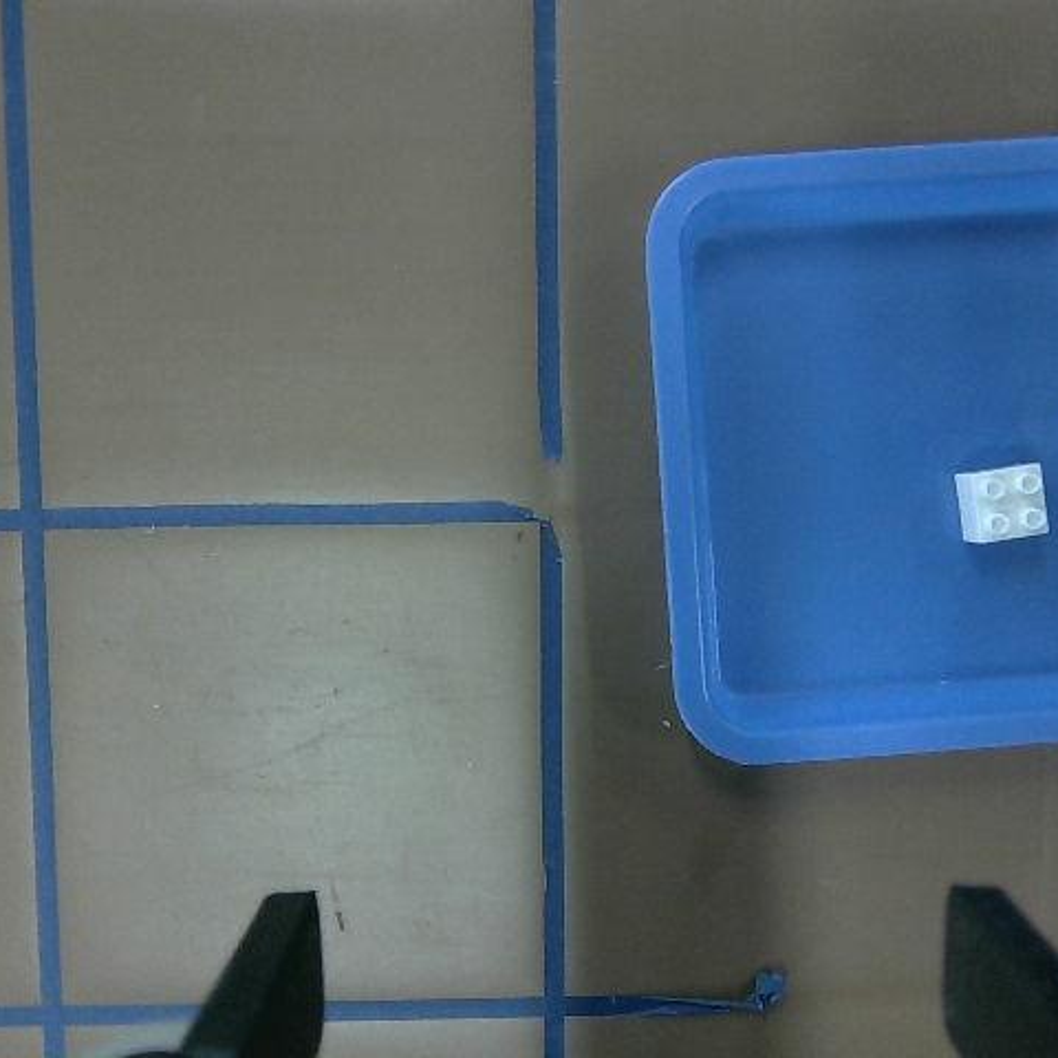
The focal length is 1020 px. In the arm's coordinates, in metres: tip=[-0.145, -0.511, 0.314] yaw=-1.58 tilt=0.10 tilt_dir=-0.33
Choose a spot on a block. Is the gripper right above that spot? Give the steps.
Block: pixel (1001, 501)
Spot straight below the gripper: (571, 640)
Gap right in the image ≈ 0.194 m
Gap up in the image ≈ 0.061 m
Image right, in the arm's axes = (cos(yaw), sin(yaw)) = (cos(-1.58), sin(-1.58)) = (-0.009, -1.000)
Image up, in the arm's axes = (-sin(yaw), cos(yaw)) = (1.000, -0.009)
Move = gap right * image right + gap up * image up = 0.194 * (-0.009, -1.000) + 0.061 * (1.000, -0.009) = (0.059, -0.195) m
Goal = tip + move = (-0.145, -0.511) + (0.059, -0.195) = (-0.086, -0.706) m
Distance to move = sqrt(0.059^2 + (-0.195)^2) = 0.204 m
Lined up (within 0.02 m)? 0.204 >= 0.02, so no
